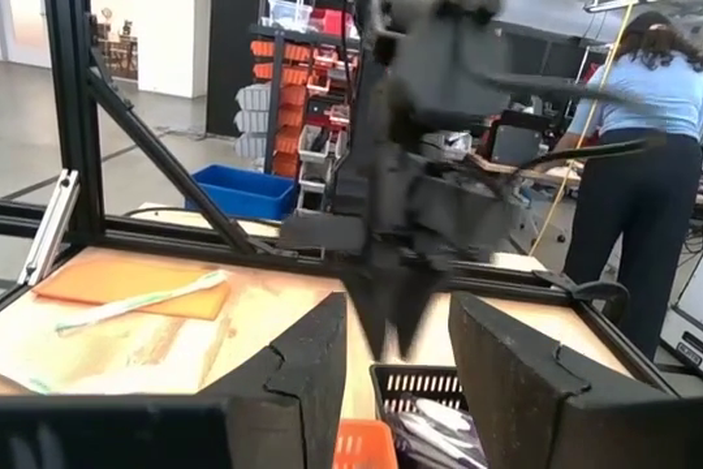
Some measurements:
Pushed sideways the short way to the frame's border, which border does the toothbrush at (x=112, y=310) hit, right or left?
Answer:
left
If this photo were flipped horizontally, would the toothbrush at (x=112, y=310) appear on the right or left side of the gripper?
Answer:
right
